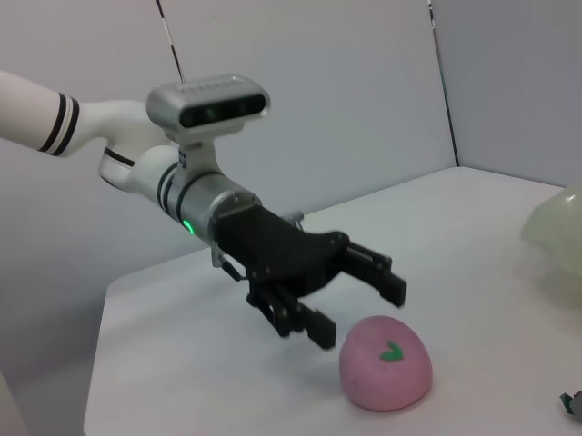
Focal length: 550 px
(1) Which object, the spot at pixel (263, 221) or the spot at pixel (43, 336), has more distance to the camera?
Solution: The spot at pixel (43, 336).
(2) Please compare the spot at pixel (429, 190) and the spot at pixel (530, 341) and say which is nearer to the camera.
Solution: The spot at pixel (530, 341).
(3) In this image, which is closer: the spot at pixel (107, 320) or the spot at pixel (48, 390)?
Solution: The spot at pixel (107, 320).
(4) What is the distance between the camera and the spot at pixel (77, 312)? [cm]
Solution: 82.2 cm.
